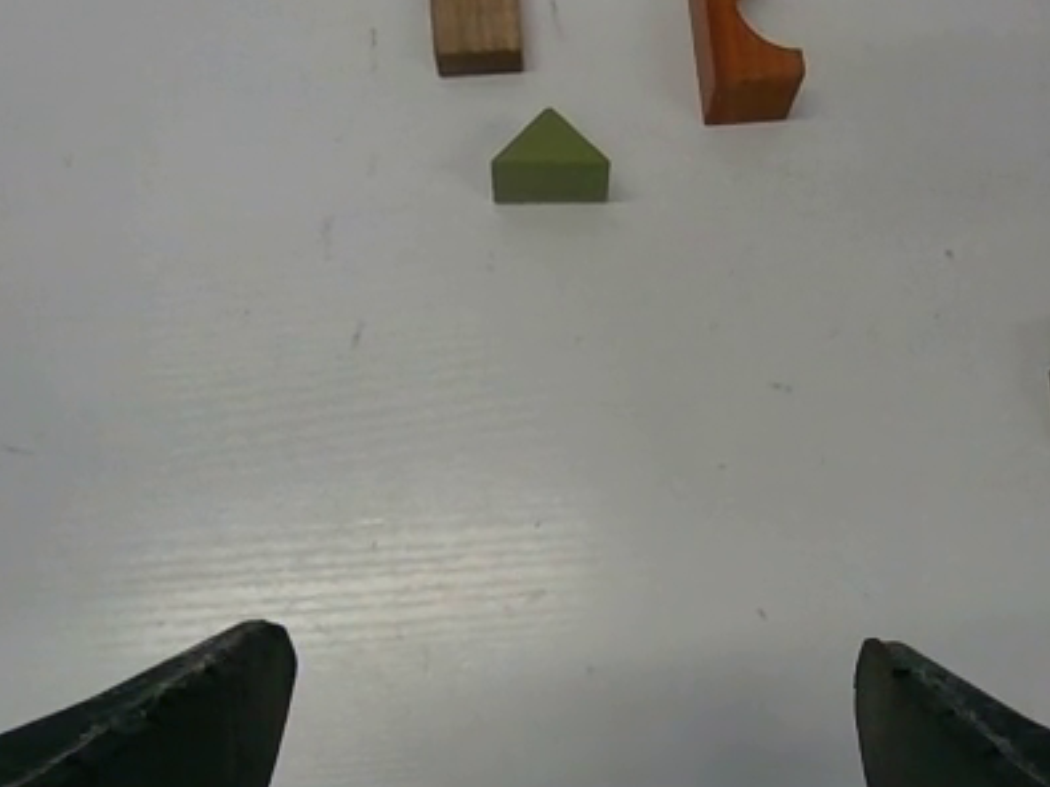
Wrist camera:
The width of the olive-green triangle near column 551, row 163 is 3 centimetres.
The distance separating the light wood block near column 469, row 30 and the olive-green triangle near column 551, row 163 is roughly 6 centimetres.
